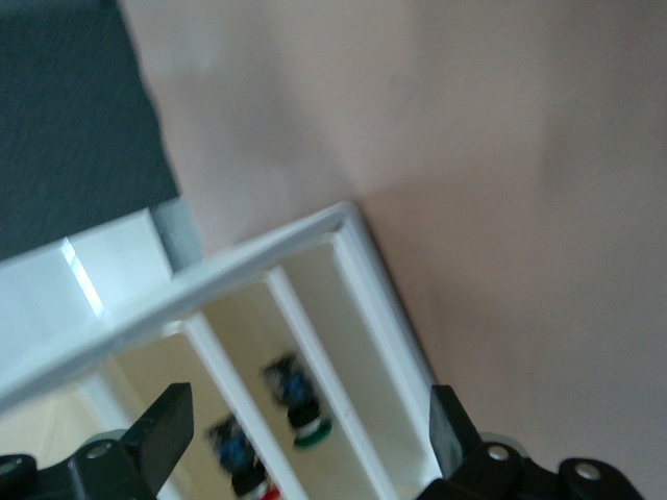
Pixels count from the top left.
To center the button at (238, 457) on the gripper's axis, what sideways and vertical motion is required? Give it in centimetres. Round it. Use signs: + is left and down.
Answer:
+7, +11
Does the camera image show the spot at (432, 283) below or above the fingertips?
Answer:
above
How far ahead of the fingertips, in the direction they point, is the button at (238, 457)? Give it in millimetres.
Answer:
148
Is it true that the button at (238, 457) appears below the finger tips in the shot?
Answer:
yes
